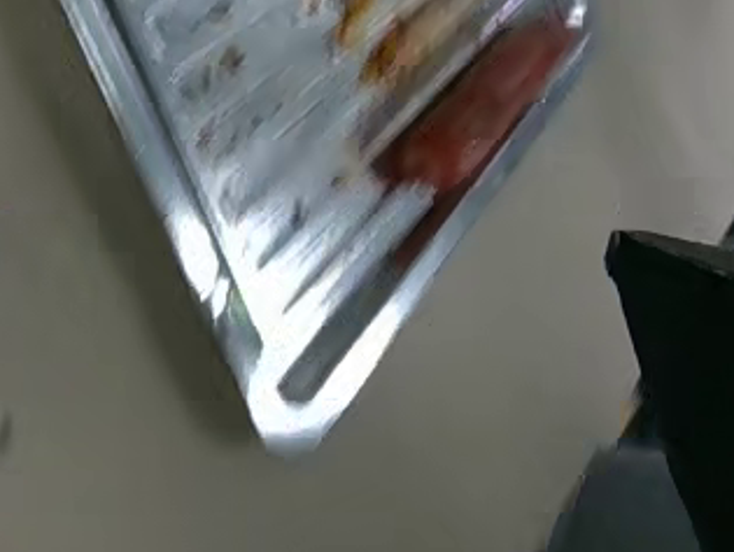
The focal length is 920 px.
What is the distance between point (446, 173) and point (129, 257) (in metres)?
0.130

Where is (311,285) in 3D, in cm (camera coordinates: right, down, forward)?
(-1.5, 0.2, 24.0)

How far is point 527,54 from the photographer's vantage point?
332 mm

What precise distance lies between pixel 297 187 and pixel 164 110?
0.050 m

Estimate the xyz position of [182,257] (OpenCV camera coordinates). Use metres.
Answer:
(-0.039, -0.004, 0.190)

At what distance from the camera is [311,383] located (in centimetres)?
23.0

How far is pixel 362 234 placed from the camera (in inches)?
10.15

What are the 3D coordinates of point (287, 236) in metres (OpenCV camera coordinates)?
(-0.020, -0.010, 0.233)

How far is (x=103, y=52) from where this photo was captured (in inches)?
6.71

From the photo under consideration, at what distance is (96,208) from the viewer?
7.05 inches

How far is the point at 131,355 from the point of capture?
186mm

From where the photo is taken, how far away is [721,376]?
83 mm

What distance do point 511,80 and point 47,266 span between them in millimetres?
197

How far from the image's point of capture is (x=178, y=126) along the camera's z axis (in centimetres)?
20.0

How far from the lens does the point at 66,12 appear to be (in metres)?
0.164

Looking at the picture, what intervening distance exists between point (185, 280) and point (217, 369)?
0.023 m
